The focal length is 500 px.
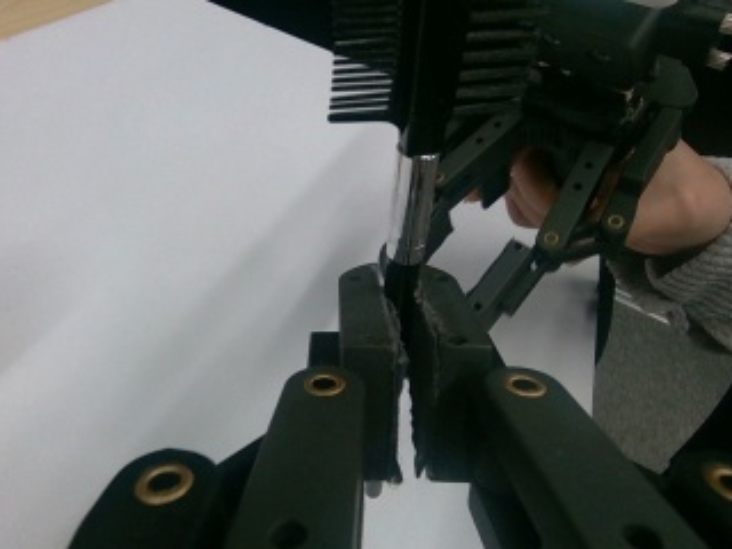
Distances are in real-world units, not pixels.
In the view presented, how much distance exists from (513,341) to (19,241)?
292mm

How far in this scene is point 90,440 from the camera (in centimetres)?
21.1

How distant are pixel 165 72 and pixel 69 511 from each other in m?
0.350

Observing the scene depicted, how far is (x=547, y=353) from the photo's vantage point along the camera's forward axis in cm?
30.9

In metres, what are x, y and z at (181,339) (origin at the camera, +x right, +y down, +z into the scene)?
(-0.095, 0.034, 0.253)

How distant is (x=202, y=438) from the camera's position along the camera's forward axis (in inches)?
8.81

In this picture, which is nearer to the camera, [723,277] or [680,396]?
[723,277]

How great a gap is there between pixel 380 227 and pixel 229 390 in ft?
0.524

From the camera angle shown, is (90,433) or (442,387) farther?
(90,433)

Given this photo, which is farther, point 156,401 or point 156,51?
point 156,51

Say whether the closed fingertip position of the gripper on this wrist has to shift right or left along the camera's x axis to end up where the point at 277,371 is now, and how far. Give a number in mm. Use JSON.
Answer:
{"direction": "left", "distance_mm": 52}

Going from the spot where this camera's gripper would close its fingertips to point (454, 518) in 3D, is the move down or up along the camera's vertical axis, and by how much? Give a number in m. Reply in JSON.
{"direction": "down", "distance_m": 0.104}

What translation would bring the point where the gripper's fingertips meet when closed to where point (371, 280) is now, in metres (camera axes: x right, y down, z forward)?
(-0.005, -0.006, 0.001)

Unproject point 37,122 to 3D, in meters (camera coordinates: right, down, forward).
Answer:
(-0.229, -0.106, 0.336)

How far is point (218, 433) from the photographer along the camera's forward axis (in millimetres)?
227

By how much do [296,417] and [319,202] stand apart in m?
0.294

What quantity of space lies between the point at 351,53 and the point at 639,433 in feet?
3.955

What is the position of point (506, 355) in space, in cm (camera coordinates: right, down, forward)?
(8.4, 4.9, 29.9)

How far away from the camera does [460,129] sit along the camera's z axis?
213 mm

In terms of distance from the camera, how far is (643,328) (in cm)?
127.3

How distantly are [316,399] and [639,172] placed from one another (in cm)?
16.4

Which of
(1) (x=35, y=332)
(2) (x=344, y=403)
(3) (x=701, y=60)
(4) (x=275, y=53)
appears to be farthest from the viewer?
(4) (x=275, y=53)

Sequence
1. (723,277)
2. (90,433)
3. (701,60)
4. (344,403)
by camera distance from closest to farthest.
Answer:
(344,403), (701,60), (90,433), (723,277)

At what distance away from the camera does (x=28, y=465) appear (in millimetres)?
198

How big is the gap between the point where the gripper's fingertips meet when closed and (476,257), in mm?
251

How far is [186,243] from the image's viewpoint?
29.7 centimetres

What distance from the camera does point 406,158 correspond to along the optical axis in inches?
3.29
